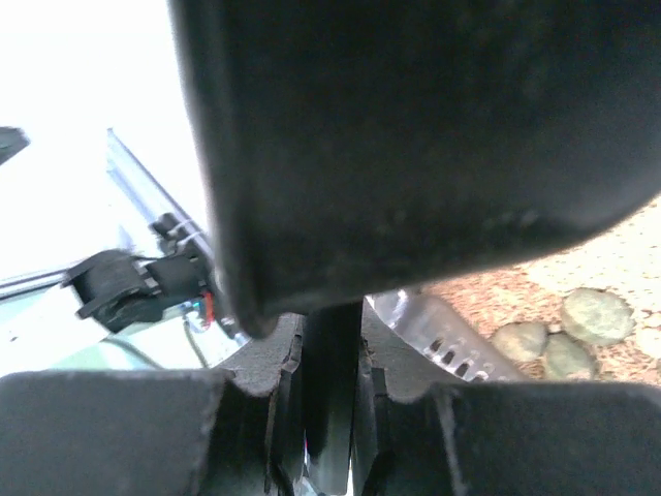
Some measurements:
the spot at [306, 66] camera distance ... 0.044 m
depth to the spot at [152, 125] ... 0.550 m
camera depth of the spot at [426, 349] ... 0.247 m
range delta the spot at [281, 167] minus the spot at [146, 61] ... -0.473 m
